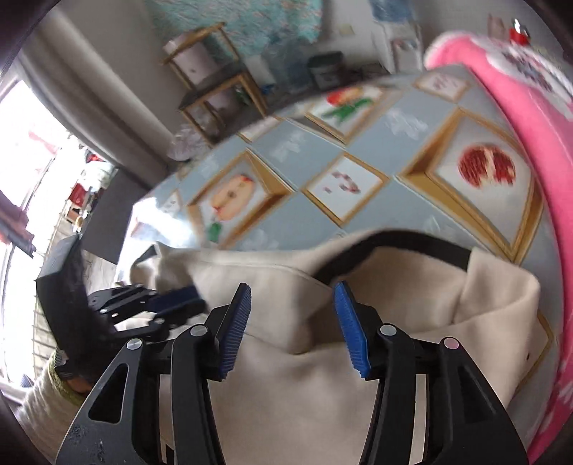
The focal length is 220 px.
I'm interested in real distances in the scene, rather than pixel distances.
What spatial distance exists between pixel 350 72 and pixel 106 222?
1968mm

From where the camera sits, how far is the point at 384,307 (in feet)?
0.474

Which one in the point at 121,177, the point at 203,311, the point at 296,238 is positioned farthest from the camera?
the point at 121,177

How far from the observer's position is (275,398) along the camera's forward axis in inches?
5.27

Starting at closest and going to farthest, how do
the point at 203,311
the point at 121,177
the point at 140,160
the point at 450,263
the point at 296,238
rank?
the point at 450,263 < the point at 203,311 < the point at 296,238 < the point at 121,177 < the point at 140,160

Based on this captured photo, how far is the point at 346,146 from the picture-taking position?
0.246 meters

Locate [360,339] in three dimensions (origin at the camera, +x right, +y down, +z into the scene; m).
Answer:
(0.025, 0.038, 0.071)

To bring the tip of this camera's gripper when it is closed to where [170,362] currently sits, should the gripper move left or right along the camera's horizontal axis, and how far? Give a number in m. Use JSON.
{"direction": "left", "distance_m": 0.044}

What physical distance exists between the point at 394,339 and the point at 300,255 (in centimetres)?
10.9

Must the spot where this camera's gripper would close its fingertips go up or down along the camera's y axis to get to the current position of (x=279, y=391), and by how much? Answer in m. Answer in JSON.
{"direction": "down", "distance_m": 0.081}

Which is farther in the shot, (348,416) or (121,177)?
(121,177)

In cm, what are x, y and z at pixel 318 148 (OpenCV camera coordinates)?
(3.3, -11.1, 26.6)

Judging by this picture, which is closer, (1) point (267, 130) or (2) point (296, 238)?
(2) point (296, 238)

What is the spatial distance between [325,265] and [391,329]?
3.46 inches

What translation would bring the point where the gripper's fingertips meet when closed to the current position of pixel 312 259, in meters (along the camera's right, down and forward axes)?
(0.014, -0.018, 0.033)

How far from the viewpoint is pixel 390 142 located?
21.6 cm

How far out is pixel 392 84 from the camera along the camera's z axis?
0.816ft

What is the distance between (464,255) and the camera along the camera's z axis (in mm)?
126

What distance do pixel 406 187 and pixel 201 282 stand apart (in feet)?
0.699

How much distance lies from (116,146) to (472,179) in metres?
1.806

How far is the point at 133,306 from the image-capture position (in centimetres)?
17.7

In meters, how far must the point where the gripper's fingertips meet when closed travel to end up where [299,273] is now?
0.025

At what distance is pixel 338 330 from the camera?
154mm

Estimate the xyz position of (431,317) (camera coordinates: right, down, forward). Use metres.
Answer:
(0.097, 0.058, 0.124)

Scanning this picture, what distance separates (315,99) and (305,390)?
0.392m

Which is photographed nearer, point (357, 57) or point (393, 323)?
point (393, 323)

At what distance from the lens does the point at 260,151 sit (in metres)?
0.313
